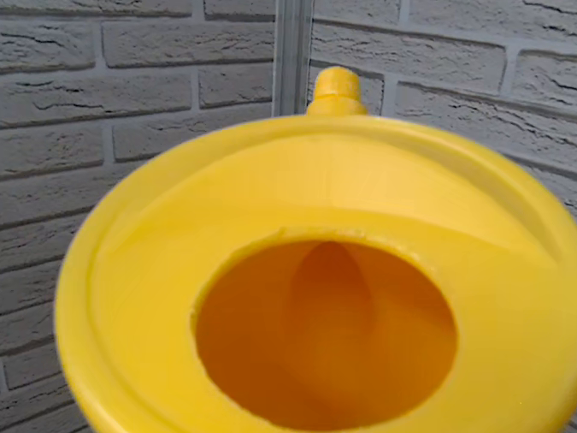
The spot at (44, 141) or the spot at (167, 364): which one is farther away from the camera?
the spot at (44, 141)
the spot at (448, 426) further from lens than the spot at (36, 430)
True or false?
false
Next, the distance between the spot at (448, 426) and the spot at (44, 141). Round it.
62 centimetres
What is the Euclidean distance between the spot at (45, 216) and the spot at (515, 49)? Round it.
51 centimetres
